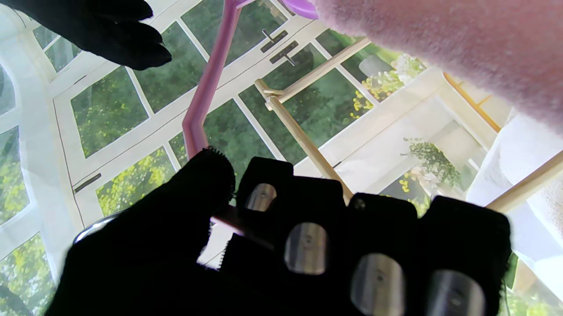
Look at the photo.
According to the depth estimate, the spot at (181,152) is 501 millimeters from the camera.
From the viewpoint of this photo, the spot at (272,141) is 473 millimeters away.
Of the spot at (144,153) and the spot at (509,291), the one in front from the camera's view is the spot at (509,291).
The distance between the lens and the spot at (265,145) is 471 millimeters.
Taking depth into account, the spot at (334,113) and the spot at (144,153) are 411 millimeters apart.
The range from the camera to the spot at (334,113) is 476 millimeters.
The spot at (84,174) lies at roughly 522 millimeters from the camera.
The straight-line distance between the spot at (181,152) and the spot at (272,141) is 195 millimeters.
